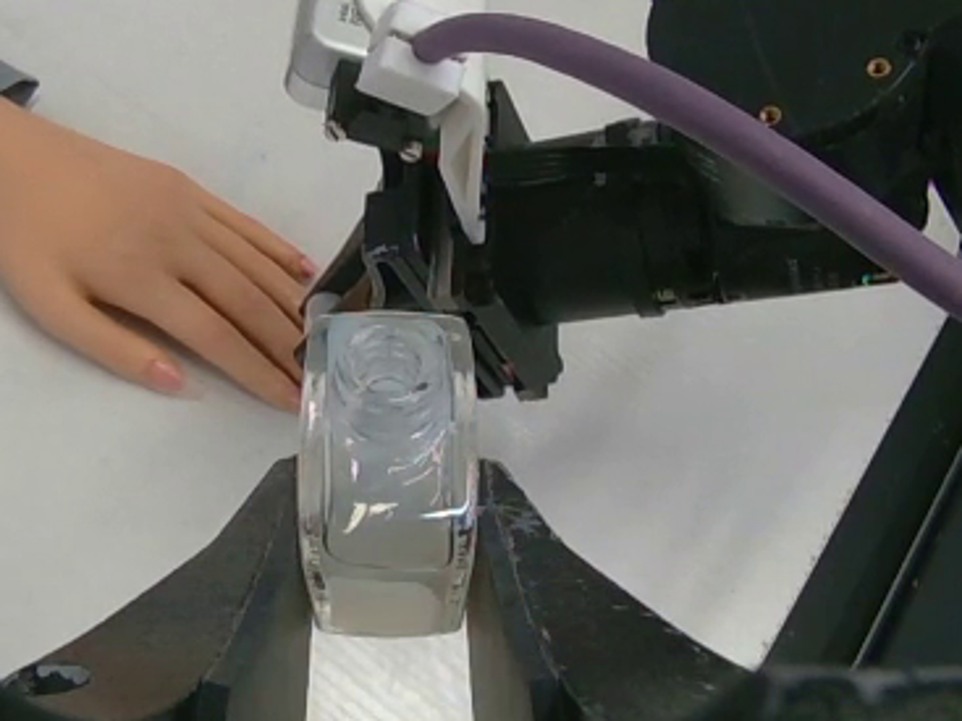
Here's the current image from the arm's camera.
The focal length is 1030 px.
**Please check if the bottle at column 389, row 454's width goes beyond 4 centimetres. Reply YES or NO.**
NO

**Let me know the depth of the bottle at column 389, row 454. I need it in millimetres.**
It's roughly 121 millimetres from the lens.

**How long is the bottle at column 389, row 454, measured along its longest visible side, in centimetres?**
It comes to about 4.2 centimetres.

